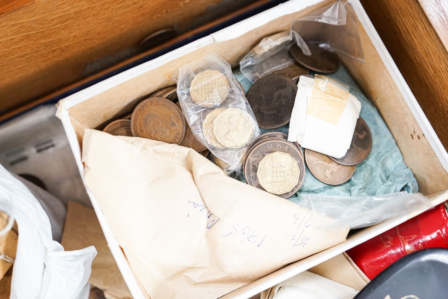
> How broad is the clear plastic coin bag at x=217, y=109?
Approximately 0.035m.
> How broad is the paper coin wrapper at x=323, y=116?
Approximately 0.038m.
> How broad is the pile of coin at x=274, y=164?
Approximately 0.034m.
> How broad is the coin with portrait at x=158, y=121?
Approximately 0.031m.
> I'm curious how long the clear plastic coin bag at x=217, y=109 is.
Approximately 0.066m.
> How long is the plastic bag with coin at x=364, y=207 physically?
Approximately 0.062m.
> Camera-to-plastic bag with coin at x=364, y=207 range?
Approximately 0.168m.
